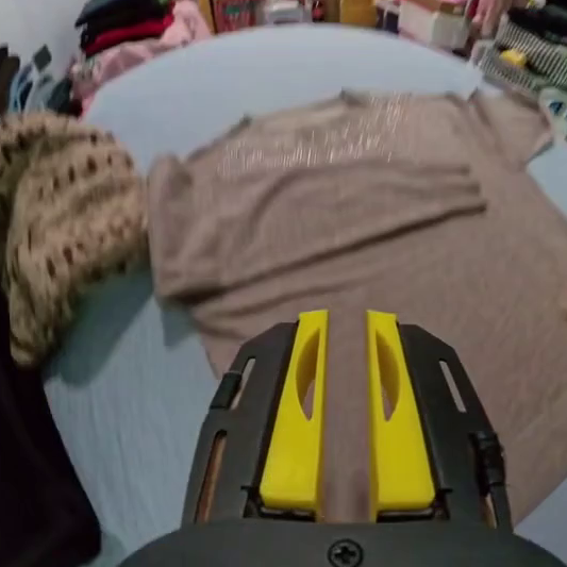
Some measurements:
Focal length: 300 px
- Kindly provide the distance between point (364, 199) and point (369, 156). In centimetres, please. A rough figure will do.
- Around 9 centimetres.
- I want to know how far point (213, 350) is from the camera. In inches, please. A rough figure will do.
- Around 12 inches.
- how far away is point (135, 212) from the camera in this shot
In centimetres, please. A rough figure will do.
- Around 37 centimetres.
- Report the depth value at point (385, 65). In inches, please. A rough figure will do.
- Around 22 inches.
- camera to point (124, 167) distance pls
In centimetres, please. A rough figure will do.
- Around 39 centimetres.
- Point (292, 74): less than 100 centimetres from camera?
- Yes.
